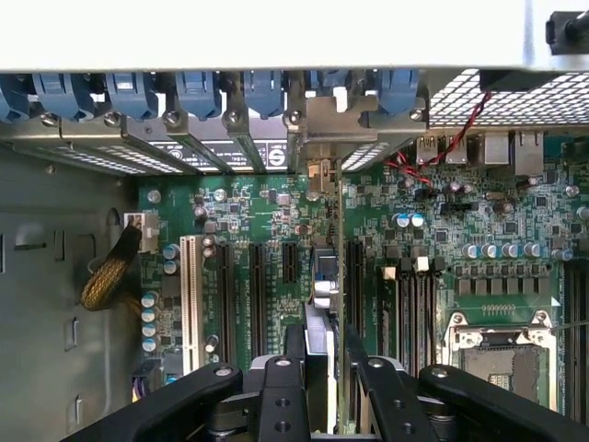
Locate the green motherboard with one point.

x=266, y=212

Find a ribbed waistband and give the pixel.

no ribbed waistband visible

